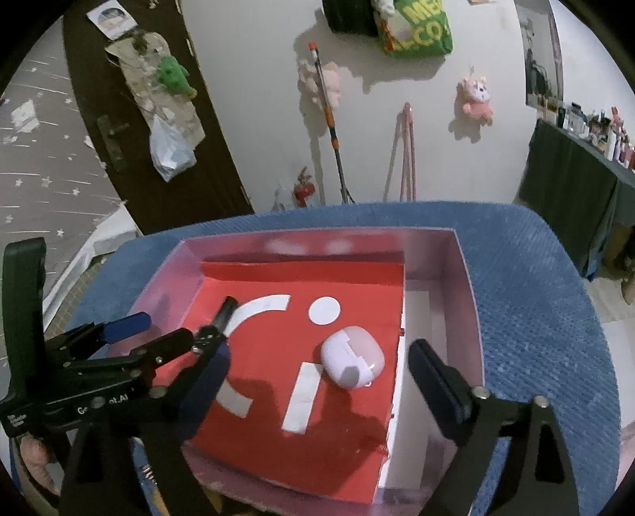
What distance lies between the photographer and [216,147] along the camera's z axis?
1.207 m

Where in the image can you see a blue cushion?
(536,318)

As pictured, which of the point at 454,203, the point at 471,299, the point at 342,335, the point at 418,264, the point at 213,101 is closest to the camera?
the point at 471,299

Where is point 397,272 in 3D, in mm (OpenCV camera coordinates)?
(77, -3, 229)

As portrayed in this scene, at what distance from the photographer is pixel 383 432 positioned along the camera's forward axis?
6.02 inches

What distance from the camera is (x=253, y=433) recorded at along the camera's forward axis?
0.172m

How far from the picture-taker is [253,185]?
1519 millimetres

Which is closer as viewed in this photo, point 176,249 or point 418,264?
point 418,264

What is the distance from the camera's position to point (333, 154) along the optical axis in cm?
124.6

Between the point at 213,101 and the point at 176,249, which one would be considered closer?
the point at 176,249

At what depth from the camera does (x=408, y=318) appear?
22.0 cm

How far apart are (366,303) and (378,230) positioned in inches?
2.85

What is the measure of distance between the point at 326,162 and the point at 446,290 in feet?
4.186

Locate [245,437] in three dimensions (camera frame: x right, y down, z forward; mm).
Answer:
(-63, 140, 170)

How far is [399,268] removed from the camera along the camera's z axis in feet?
0.743

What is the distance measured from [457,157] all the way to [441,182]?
0.188 m

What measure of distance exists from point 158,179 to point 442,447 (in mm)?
1211

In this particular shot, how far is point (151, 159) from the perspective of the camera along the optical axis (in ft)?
2.585
